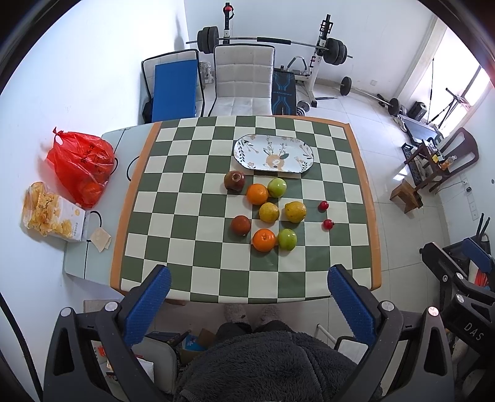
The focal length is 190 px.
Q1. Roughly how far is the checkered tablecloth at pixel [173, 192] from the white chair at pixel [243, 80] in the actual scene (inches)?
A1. ~39.9 in

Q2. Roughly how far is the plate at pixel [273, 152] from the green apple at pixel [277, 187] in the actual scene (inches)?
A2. ~6.7 in

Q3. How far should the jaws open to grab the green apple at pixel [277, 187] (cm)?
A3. I'd estimate 6.0 cm.

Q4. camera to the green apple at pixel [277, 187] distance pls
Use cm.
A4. 54.9 cm from the camera.

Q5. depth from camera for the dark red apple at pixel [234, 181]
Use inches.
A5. I'd estimate 21.5 in.

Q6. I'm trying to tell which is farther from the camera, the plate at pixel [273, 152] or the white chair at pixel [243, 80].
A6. Farther: the white chair

